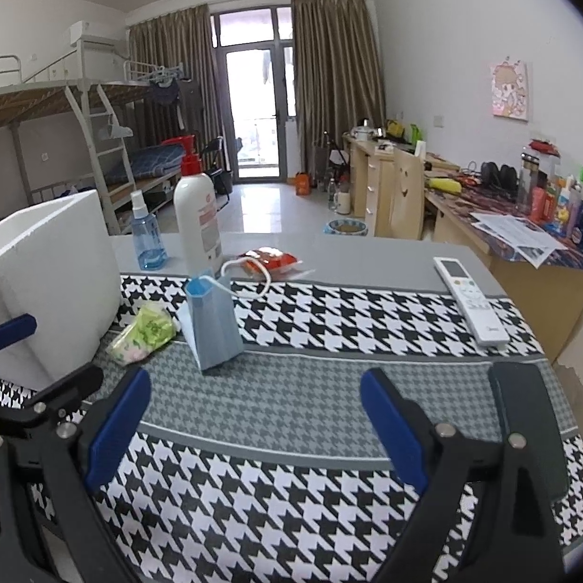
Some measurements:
1. Keeping the blue spray bottle where it is, which way must the box at (x=33, y=277) be moved to reach it, right or left?
Right.
2. Moving the white remote so it sits at the blue spray bottle: farther from the camera, or closer to the camera?
Farther.
3. Would the gripper, opening to 9.9 centimeters, be wide enough for the tissue pack?
Yep.
